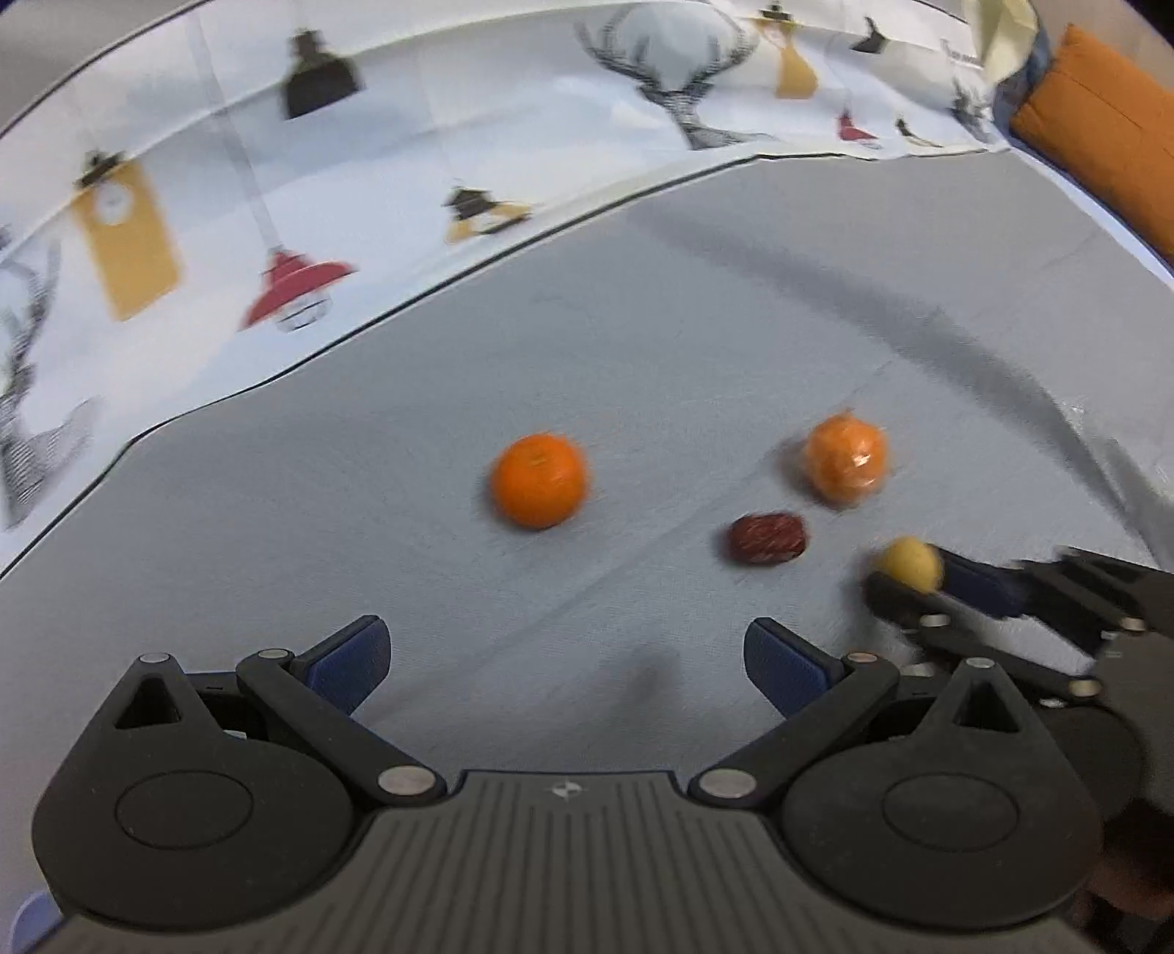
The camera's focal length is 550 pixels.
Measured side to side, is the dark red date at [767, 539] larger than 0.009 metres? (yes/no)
Yes

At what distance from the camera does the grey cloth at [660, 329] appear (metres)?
It's 0.278 metres away.

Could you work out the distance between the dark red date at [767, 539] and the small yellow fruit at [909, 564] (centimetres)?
Around 5.8 centimetres, point to point.

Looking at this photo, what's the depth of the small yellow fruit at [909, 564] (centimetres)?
Close to 17.7 centimetres.

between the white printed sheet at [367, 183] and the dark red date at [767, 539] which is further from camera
The more distant is the white printed sheet.

